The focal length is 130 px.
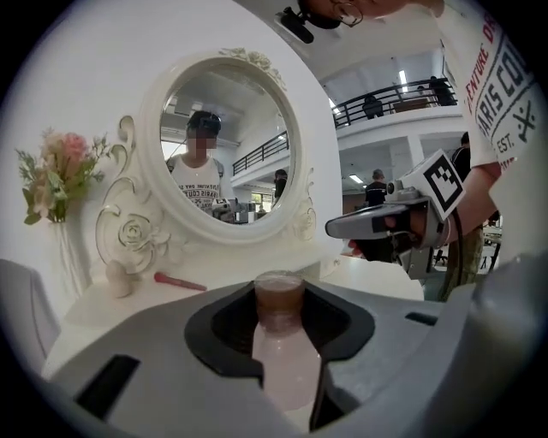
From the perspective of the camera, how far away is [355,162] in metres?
3.34

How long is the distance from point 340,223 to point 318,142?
0.62 meters

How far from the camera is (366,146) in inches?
89.12

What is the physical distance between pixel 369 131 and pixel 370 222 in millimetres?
3155

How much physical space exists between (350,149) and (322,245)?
115.74 inches

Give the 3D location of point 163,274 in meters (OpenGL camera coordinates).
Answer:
(-0.224, -0.112, -0.200)

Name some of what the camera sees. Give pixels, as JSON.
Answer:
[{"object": "bottle", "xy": [282, 351]}, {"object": "small white ornament", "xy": [121, 279]}, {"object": "round mirror", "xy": [227, 145]}]

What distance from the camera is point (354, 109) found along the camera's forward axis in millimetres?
2313

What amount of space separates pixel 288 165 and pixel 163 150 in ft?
1.34

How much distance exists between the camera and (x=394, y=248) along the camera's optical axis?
6.02 inches

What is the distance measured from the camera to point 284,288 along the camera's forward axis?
72 mm

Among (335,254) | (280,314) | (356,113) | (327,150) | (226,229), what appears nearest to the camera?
(280,314)

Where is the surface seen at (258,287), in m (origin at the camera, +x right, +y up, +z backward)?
(-0.011, -0.045, -0.078)

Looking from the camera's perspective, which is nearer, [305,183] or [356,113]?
[305,183]

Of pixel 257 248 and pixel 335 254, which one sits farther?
pixel 335 254

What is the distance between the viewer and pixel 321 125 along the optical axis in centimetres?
66.9

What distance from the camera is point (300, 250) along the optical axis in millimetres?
465

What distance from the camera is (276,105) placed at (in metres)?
0.44
